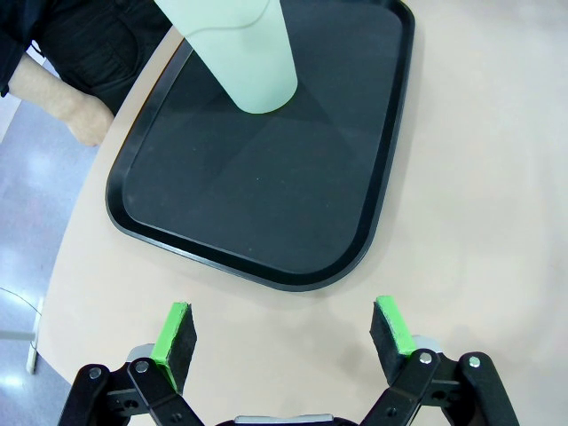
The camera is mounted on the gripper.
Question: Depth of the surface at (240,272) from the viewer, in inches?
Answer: 9.4 inches

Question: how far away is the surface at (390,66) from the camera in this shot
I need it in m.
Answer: 0.275 meters

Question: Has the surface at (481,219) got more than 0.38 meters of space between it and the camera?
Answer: No

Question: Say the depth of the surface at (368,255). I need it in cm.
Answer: 23.3 centimeters

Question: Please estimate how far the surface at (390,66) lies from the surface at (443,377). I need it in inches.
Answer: 11.0 inches

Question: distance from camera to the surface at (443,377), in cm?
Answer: 8.6 centimeters

